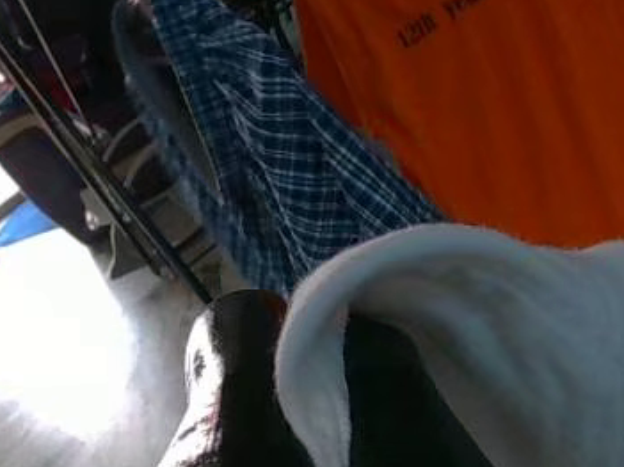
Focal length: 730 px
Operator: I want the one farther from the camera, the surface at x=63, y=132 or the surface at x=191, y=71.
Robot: The surface at x=63, y=132 sits farther back.
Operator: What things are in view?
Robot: I can see white cloth, blue plaid fabric, orange fabric with printed text, dark gripper fingers, a thin dark pole and a pale floor.
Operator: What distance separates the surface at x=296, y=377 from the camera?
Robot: Roughly 6.5 cm from the viewpoint.
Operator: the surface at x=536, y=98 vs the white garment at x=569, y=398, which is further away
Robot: Looks like the surface at x=536, y=98.
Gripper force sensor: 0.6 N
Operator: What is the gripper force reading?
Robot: The gripper force sensor reads 0.6 N.
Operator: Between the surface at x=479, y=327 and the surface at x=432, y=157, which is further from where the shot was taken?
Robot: It's the surface at x=432, y=157.
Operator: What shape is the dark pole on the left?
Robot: Long, thin and straight
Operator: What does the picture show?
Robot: A close view of cloth items, including a white one, a blue plaid one and an orange one with dark lettering, above a shiny grey floor.
